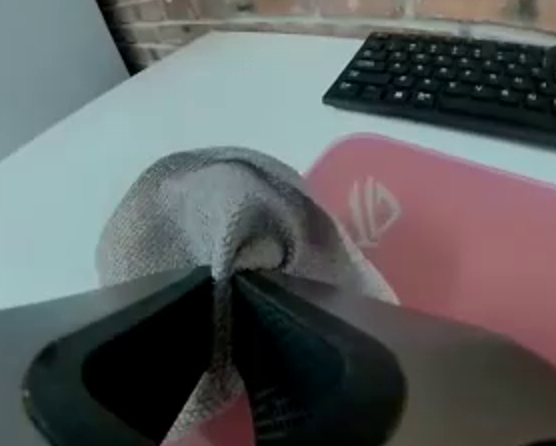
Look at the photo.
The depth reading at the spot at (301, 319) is 8.4 centimetres.
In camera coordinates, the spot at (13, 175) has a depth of 27.1 centimetres.
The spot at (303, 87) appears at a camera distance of 26.8 centimetres.
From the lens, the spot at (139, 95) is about 32.9 centimetres away.
